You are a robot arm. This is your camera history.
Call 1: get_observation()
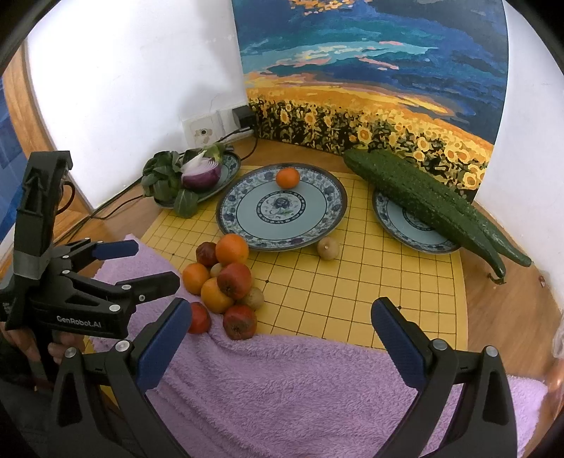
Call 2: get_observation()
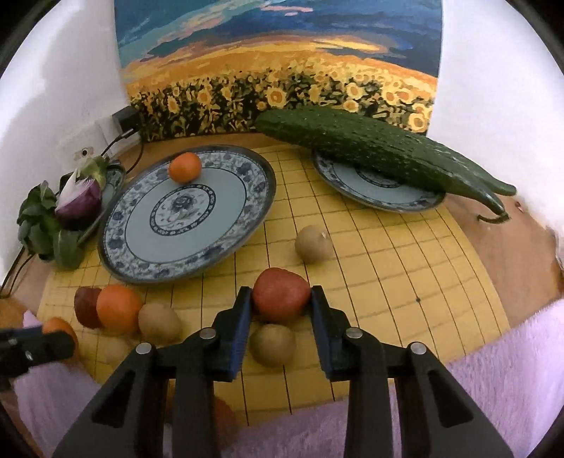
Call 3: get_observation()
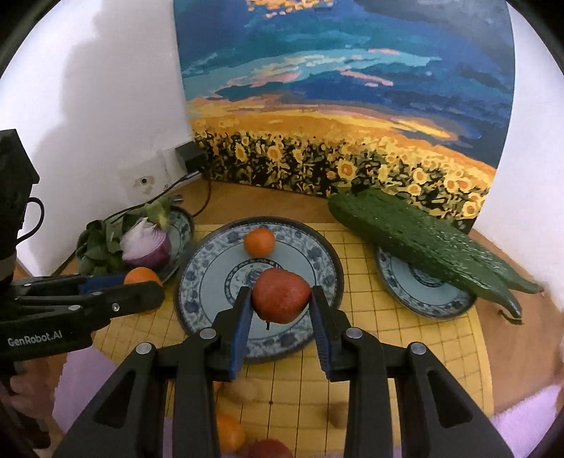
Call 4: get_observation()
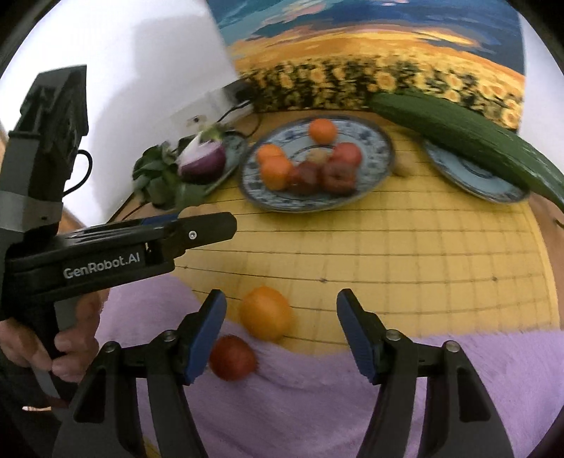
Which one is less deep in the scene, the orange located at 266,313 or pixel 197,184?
the orange located at 266,313

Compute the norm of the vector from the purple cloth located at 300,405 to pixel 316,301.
75 mm

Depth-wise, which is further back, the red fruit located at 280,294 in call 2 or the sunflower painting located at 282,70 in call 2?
the sunflower painting

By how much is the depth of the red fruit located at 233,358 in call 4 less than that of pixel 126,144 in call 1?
266 mm

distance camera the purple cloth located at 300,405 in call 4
101 mm

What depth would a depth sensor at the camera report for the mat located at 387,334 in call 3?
174 mm

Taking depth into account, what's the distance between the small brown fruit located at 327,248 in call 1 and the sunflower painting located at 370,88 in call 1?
263 mm

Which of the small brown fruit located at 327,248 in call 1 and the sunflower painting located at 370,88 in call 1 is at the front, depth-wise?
the small brown fruit

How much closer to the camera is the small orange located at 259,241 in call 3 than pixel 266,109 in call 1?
187 mm

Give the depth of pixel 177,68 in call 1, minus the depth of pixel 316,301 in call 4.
169 mm

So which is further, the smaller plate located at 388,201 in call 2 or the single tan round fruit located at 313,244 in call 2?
the smaller plate

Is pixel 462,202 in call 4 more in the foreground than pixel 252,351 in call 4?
no

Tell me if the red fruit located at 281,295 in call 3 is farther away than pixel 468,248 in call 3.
no

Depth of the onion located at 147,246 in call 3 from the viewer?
210 mm

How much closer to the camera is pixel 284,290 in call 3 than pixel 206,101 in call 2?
163 mm

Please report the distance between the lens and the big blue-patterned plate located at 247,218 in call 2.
163 mm

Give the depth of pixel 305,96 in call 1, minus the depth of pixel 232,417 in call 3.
210 mm

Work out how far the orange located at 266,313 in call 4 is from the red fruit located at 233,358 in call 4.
35 mm

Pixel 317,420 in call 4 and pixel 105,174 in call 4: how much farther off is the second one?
243 mm

